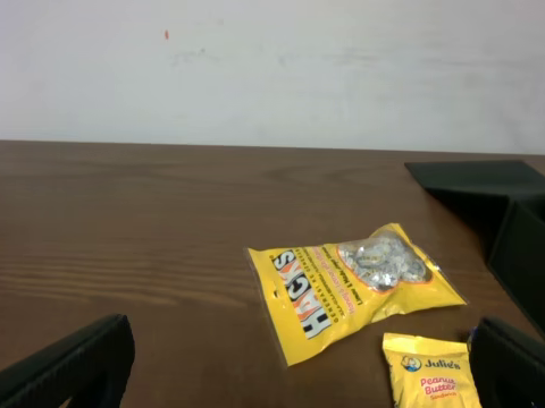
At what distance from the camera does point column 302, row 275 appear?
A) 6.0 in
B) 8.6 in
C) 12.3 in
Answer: C
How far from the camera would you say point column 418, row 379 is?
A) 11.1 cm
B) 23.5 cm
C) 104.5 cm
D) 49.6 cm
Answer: B
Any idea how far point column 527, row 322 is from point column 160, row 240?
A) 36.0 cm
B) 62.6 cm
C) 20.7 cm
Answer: A
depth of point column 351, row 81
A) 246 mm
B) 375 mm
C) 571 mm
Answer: C
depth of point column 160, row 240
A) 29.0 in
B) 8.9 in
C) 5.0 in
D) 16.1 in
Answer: D
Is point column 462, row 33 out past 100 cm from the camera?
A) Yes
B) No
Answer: B
